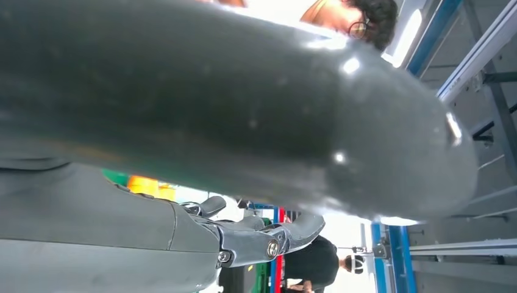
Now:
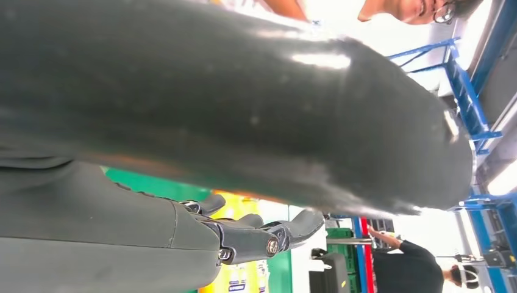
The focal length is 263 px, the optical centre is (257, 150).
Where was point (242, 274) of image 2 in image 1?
hidden
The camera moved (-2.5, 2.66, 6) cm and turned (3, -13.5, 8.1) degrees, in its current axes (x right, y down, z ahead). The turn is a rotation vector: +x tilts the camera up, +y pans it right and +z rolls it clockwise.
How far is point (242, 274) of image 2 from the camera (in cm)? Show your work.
Match in image 1: hidden, so can't triangulate
Depth by eye ≈ 38.7 cm
